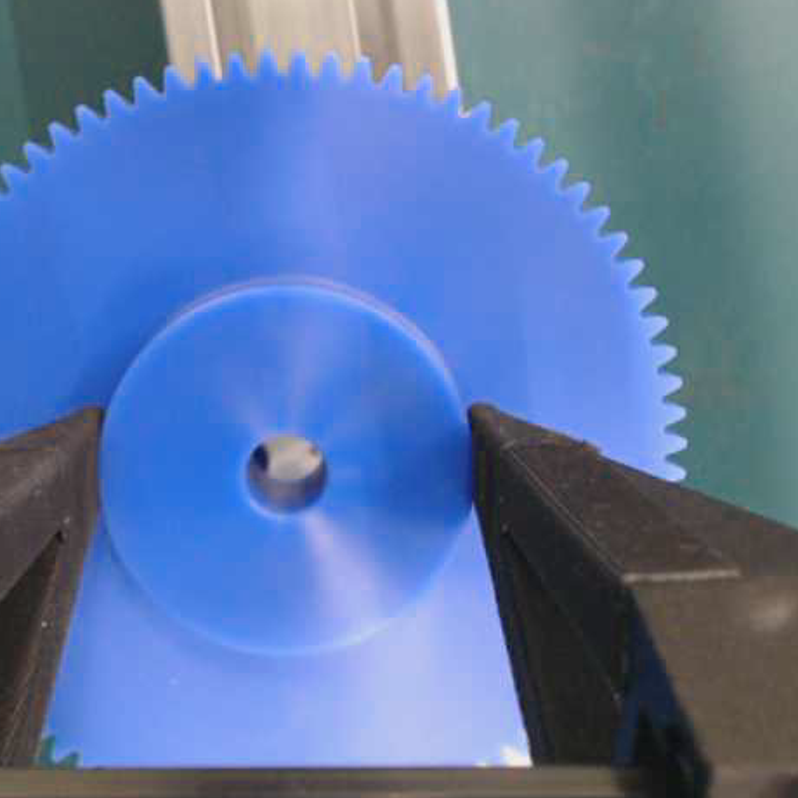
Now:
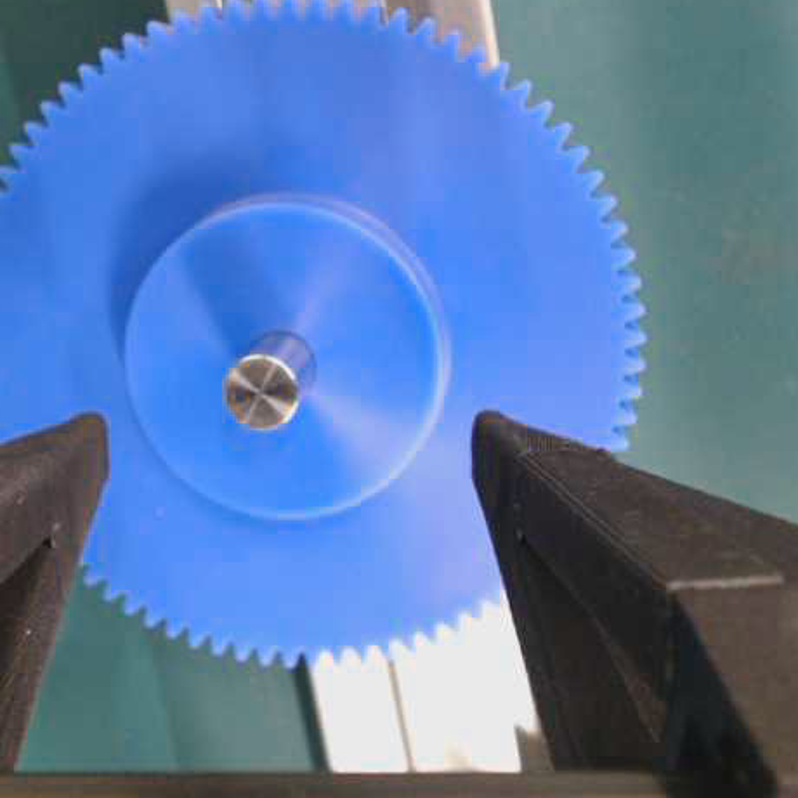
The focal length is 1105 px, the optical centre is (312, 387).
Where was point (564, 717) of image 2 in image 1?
on the gripper
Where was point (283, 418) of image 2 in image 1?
moved
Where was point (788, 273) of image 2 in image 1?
[757, 390]
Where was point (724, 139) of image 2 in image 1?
[691, 265]
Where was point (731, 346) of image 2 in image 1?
[704, 459]
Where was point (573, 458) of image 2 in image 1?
on the gripper
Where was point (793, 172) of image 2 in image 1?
[757, 296]
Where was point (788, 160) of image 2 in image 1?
[752, 285]
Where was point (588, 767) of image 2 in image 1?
on the gripper
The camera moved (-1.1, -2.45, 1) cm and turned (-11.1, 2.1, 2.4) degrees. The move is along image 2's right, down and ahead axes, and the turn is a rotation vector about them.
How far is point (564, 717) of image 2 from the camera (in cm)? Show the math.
In image 1: it moves with the camera, so can't triangulate
Depth ≈ 12.9 cm
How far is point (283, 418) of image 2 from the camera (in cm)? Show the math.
In image 1: it moved, so can't triangulate
Depth ≈ 15.6 cm
